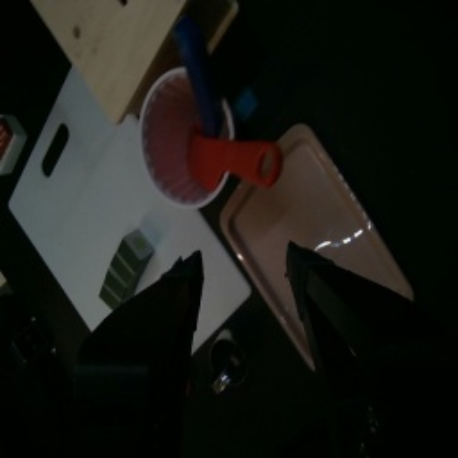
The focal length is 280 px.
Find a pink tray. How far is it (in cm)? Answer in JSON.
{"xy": [319, 224], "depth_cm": 34.3}
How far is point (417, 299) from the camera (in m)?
0.325
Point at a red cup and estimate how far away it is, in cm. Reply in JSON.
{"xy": [176, 129], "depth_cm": 28.9}
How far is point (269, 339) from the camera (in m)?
0.396
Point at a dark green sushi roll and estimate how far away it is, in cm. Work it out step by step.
Location: (126, 265)
Edges: (112, 263), (139, 276)
Size in pixels = √((139 - 112)² + (276 - 263)²) = 30 px
Real size ≈ 4.2 cm
Depth = focal length × real size / size in pixels = 280 × 4.2 / 30 = 39.2 cm
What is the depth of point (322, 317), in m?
0.118
